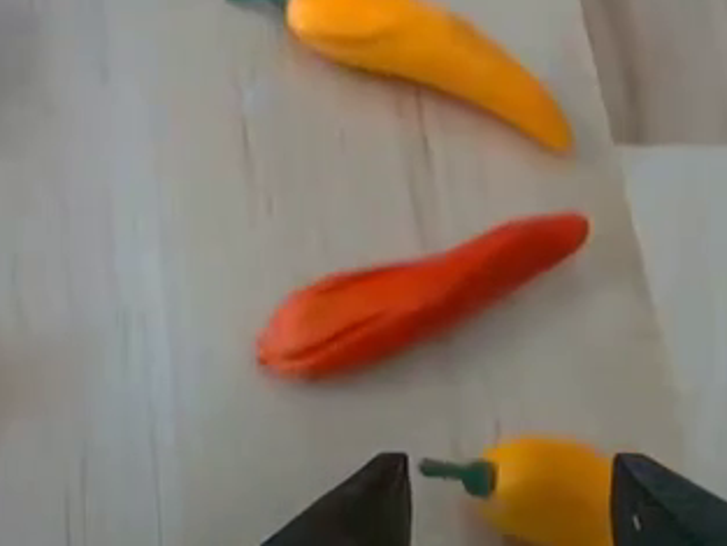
(1) how big is the red-orange pepper at (419, 296) lengthwise
(Unit: centimetres) Just the number.
Solution: 5.9
(2) Any idea how wide the red-orange pepper at (419, 296) is, in centimetres? Just the number.
Solution: 1.3
(3) Give me the range from the camera to the stem. (Unit: centimetres) Just the number.
Solution: 12.0
(4) distance camera the yellow pepper at (544, 496)
(Unit: centimetres) Just the number.
Solution: 11.9
